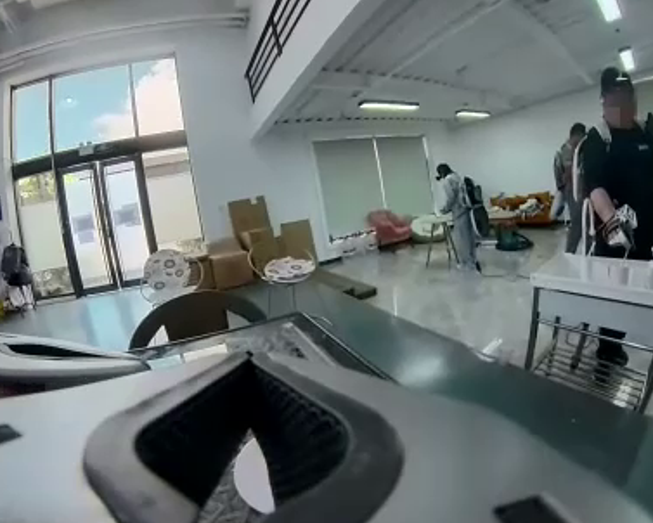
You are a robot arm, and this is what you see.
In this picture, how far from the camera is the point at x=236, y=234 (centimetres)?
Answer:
~375.3 centimetres
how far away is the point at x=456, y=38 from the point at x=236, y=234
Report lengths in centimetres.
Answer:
~375.6 centimetres
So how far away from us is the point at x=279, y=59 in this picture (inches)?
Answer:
~96.8 inches
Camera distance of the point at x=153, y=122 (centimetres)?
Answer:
~315.2 centimetres
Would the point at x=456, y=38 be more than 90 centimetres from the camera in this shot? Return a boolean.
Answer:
true
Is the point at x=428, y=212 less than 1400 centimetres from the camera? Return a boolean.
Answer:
true
